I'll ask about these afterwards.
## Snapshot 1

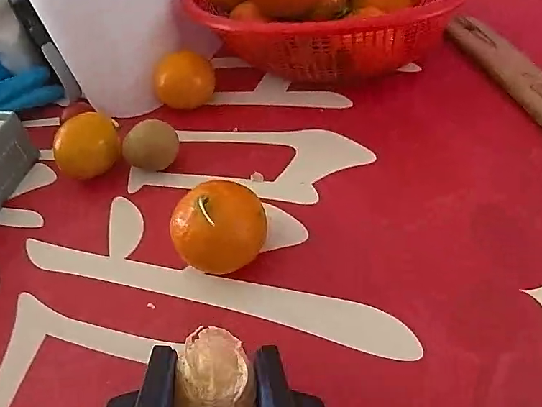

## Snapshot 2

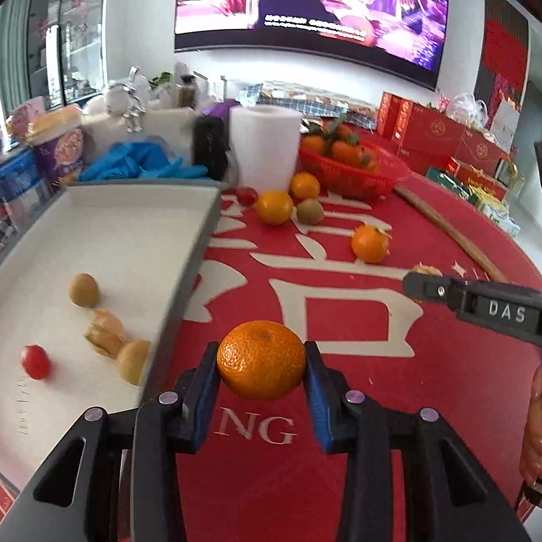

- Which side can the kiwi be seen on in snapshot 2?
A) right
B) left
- B
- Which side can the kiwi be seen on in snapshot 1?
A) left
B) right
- A
